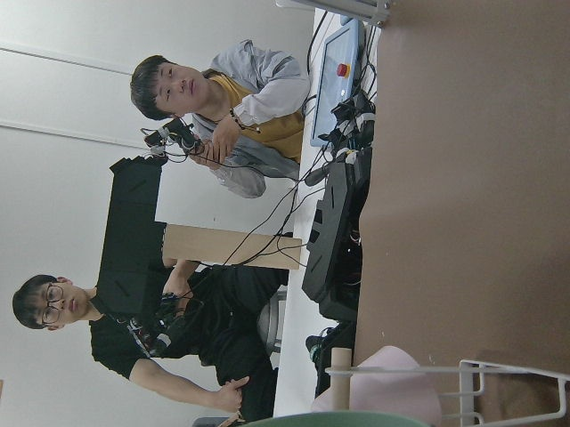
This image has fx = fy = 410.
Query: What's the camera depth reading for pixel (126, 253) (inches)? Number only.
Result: 43.4
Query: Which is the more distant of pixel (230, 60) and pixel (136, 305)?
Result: pixel (230, 60)
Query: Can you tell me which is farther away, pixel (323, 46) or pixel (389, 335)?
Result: pixel (323, 46)
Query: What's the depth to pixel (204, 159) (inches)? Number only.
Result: 53.6
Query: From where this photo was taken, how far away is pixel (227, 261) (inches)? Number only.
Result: 46.5
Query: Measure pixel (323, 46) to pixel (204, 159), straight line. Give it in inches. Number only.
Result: 20.2
